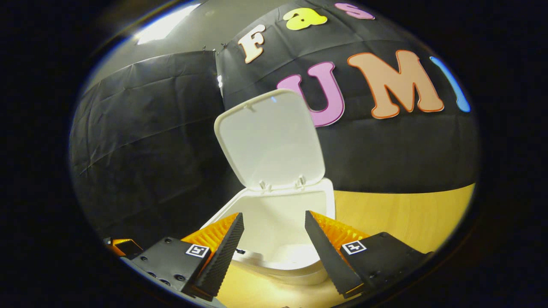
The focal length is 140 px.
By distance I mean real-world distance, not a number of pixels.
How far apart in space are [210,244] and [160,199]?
3.035ft

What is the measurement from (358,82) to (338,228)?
2.111ft

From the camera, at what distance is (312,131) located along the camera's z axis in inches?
8.16

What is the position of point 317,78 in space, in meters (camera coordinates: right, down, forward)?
(0.208, -0.442, 0.481)

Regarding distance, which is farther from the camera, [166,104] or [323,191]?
[166,104]

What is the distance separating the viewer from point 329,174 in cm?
69.8

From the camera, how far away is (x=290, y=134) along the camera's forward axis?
0.222m

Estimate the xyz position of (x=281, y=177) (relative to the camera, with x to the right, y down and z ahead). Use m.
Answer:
(0.022, 0.022, 0.277)

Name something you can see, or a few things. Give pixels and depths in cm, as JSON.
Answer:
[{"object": "lid", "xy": [272, 139], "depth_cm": 23.8}]

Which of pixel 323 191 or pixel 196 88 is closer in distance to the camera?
pixel 323 191

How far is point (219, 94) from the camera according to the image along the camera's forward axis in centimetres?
72.6

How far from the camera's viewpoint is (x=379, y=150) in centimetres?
51.6

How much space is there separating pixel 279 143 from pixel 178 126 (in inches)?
33.69

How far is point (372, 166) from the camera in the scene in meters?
0.569

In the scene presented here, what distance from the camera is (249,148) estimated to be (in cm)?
26.3

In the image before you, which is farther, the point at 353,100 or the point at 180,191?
the point at 180,191

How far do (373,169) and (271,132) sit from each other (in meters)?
0.620

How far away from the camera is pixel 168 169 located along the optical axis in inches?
28.83
